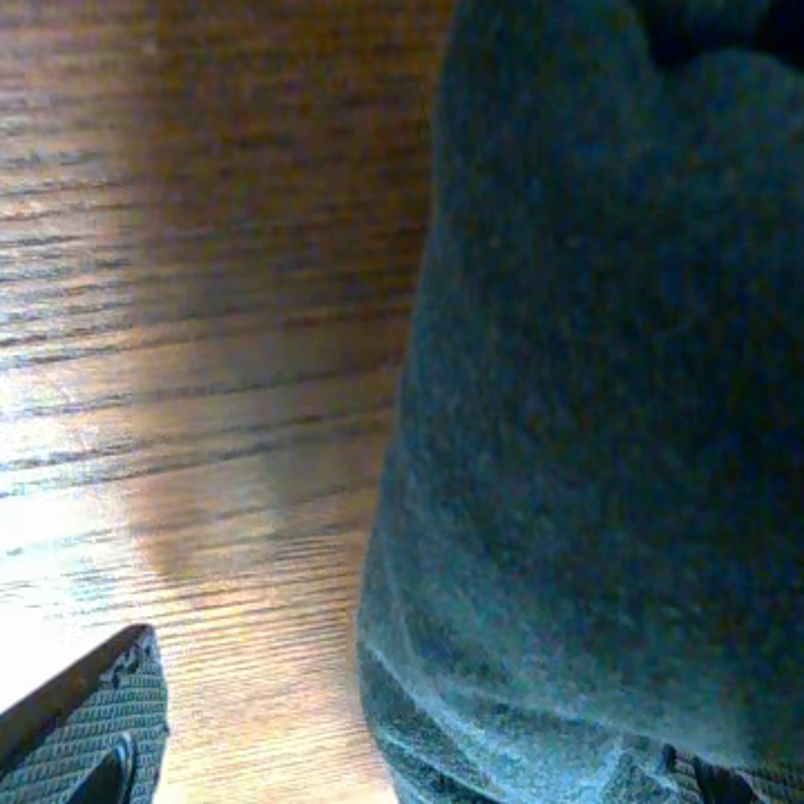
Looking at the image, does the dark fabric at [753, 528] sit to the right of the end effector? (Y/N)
Y
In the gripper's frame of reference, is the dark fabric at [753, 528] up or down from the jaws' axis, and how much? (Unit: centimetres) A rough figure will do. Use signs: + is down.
-4
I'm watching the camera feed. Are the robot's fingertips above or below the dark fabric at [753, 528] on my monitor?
below
